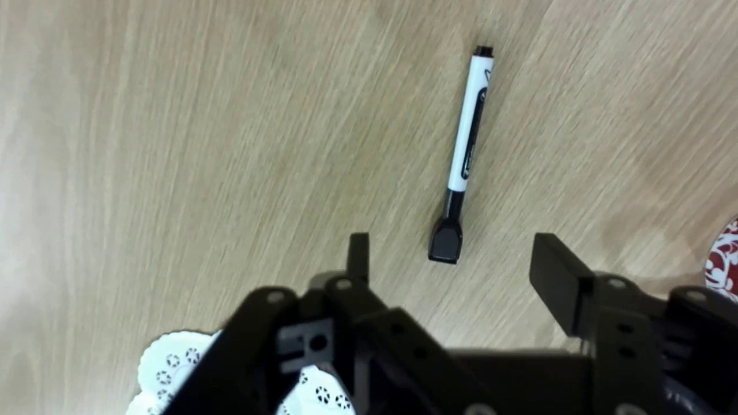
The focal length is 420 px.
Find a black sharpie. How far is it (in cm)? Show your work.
Pixel: (464, 144)
Endpoints: (442, 262), (487, 46)
Apparent size = √((487 − 442)² + (262 − 46)²) = 221 px
Physical size ≈ 11.8 cm
Distance from the camera = focal length × physical size ÷ apparent size = 420 × 11.8 ÷ 221 = 22.4 cm
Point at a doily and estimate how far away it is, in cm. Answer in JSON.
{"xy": [167, 362], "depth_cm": 31.4}
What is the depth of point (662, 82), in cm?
20.0
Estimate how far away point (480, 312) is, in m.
0.26
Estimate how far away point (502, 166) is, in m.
0.23
